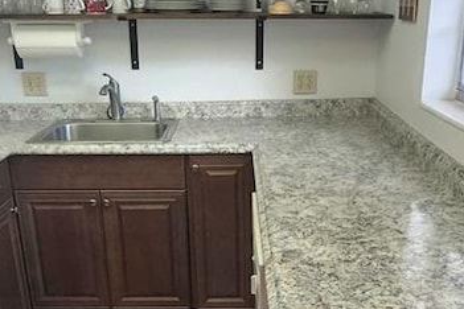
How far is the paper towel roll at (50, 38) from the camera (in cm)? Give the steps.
Endpoints: (10, 40), (89, 40)
Real span ~ 36.3 cm
Span in pixels = 89 - 10 = 79 px
Focal length ~ 580 px
Depth = focal length * real span / span in pixels = 580 * 36.3 / 79 = 266.5 cm
